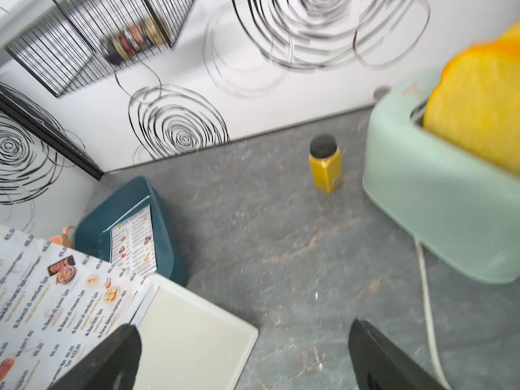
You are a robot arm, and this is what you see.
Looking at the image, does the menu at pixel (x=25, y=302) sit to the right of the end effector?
No
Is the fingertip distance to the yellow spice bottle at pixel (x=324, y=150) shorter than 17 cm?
No
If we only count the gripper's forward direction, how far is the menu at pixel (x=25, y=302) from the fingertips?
About 3.4 in
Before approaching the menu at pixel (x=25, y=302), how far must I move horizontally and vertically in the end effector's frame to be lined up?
Left by 8.0 in; down by 3.3 in
